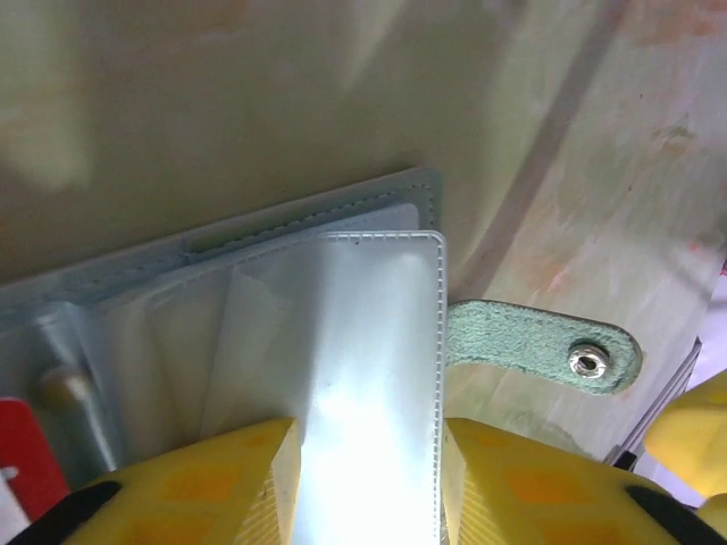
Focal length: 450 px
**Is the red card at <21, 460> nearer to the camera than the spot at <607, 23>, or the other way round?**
the red card at <21, 460>

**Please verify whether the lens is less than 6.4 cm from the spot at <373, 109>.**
no

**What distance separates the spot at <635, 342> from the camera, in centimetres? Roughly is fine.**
approx. 11 cm

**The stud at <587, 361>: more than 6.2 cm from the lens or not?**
yes

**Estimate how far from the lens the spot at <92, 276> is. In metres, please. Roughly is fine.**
approx. 0.06 m

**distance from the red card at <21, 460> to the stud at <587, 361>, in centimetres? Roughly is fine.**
approx. 12 cm

